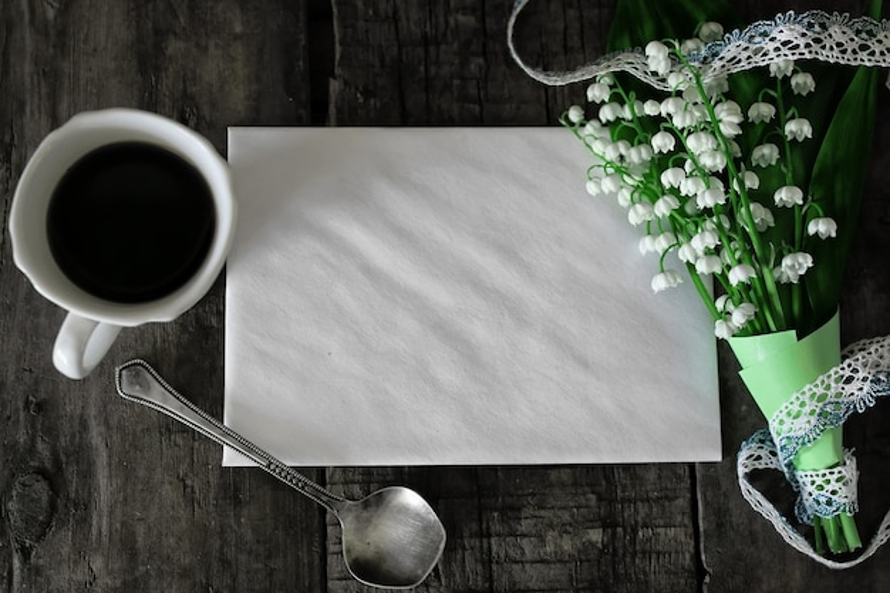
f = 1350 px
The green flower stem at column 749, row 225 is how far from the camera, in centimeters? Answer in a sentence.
The estimated depth of the green flower stem at column 749, row 225 from the camera is 45.5 cm.
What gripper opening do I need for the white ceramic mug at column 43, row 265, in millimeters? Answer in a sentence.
The breadth of the white ceramic mug at column 43, row 265 is about 71 mm.
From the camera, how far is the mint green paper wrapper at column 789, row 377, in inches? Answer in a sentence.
The mint green paper wrapper at column 789, row 377 lies at roughly 18.3 in from the camera.
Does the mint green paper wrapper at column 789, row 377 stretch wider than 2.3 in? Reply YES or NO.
NO
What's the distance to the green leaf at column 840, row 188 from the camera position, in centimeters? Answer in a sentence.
The estimated depth of the green leaf at column 840, row 188 from the camera is 47.1 cm.
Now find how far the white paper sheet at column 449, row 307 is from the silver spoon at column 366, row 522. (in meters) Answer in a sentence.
The distance of the silver spoon at column 366, row 522 from the white paper sheet at column 449, row 307 is about 0.082 m.
